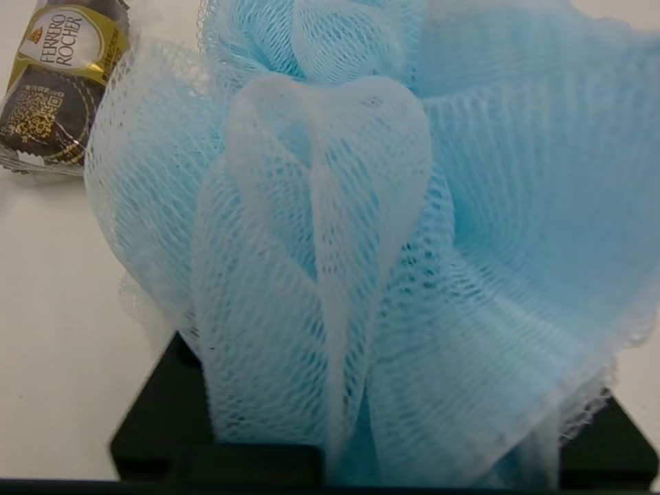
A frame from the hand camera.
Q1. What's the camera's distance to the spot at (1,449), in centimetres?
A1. Along the camera's viewing axis, the spot at (1,449) is 13.2 centimetres out.

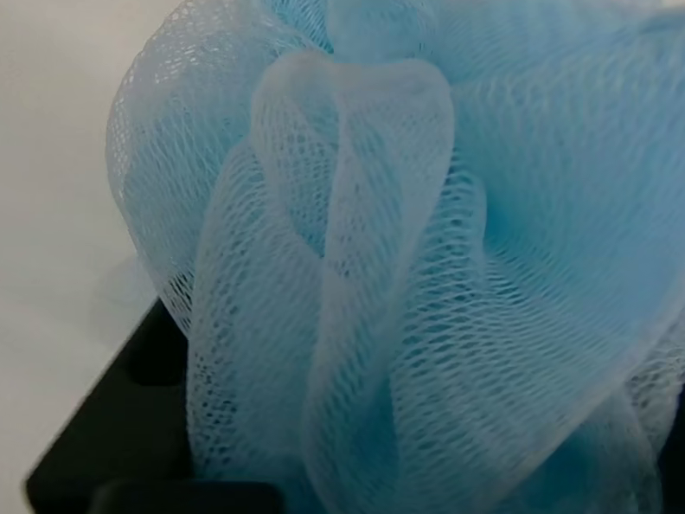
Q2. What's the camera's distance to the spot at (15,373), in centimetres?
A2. Along the camera's viewing axis, the spot at (15,373) is 21.9 centimetres out.

